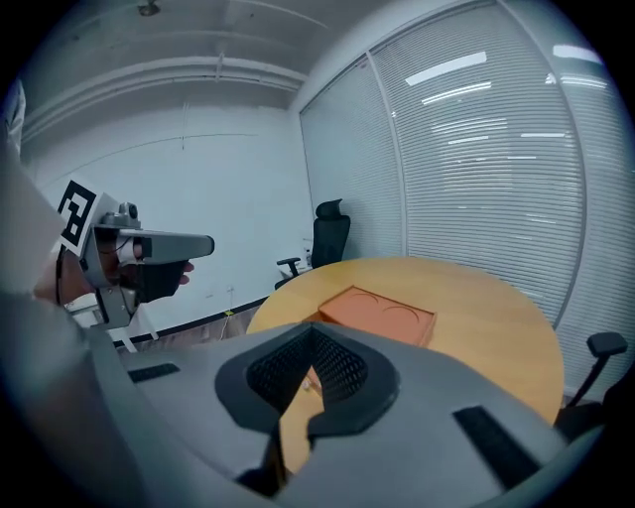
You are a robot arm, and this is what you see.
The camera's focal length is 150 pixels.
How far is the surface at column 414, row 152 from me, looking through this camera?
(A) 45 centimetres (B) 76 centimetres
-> B
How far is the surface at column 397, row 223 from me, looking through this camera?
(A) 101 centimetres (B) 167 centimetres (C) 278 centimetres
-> A
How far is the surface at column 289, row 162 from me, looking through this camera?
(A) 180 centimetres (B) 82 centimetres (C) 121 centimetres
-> A
